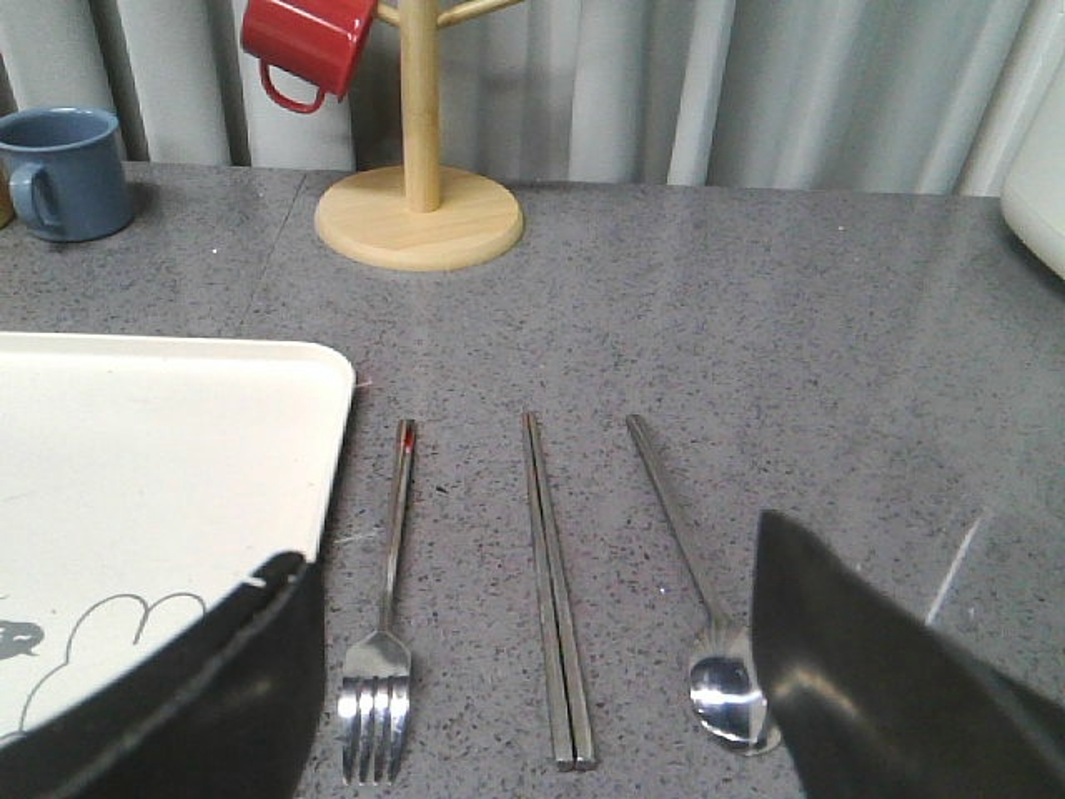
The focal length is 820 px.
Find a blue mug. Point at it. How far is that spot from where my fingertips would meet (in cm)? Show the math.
Where the fingertips would meet: at (548, 605), depth: about 11.7 cm
Blue mug: at (57, 150), depth: about 50.7 cm
Ahead = object depth - fingertip depth = 50.7 - 11.7 = 39.0 cm
Right of the fingertips: about -29.1 cm
Down from the fingertips: about -17.3 cm
Straight-line distance = sqrt(ahead^2 + right^2 + down^2) = sqrt(39.0^2 + (-29.1)^2 + (-17.3)^2) = 51.6 cm
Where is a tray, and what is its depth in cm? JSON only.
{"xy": [168, 465], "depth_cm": 38.5}
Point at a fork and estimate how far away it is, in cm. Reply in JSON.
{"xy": [375, 689], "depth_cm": 29.5}
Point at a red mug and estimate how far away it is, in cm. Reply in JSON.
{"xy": [312, 40], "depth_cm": 50.3}
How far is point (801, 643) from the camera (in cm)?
10.0
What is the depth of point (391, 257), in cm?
54.0
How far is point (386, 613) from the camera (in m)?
0.327
